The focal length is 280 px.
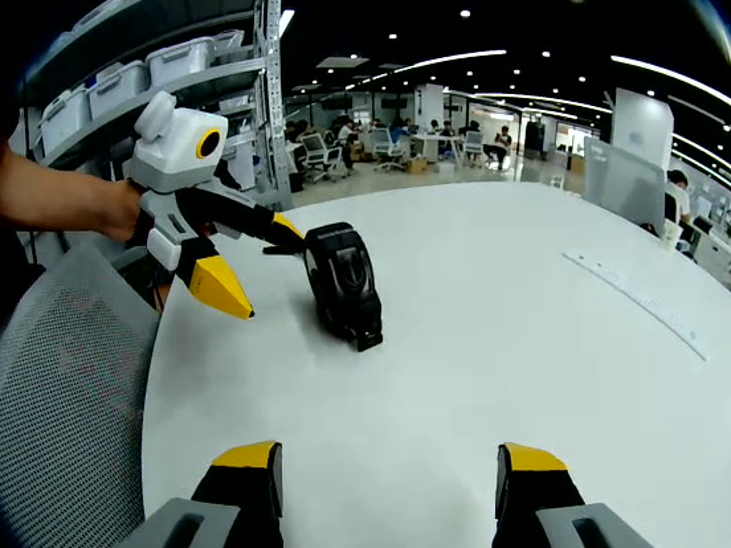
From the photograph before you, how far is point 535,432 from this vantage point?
0.142 meters

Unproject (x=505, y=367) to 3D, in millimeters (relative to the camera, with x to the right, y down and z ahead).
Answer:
(111, 73, 195)

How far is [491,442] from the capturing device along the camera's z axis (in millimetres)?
142

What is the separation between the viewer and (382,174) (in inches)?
176.73

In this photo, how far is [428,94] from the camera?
16.399 ft

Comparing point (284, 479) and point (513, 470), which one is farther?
point (284, 479)

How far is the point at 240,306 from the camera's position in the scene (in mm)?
147

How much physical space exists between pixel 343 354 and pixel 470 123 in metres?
6.142

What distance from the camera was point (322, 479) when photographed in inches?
5.20

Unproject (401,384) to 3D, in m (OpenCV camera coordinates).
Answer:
(0.026, 0.081, 0.193)

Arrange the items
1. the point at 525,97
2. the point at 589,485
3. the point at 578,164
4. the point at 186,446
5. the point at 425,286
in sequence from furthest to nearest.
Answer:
the point at 525,97 → the point at 578,164 → the point at 425,286 → the point at 186,446 → the point at 589,485

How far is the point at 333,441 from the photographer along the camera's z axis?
0.512 feet

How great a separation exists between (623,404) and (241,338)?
13.96 inches

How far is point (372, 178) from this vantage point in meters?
4.264

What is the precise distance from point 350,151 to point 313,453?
5.276m

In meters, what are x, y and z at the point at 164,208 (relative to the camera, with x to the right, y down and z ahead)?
(-0.145, -0.052, 0.162)

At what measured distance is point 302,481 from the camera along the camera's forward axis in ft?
0.432

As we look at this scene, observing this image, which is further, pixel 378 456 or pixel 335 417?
pixel 335 417

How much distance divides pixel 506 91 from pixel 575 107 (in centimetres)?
159.8

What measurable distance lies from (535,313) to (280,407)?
0.837 ft

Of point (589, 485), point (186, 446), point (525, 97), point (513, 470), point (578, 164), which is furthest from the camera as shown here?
point (525, 97)

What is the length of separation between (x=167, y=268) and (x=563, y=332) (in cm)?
33.0
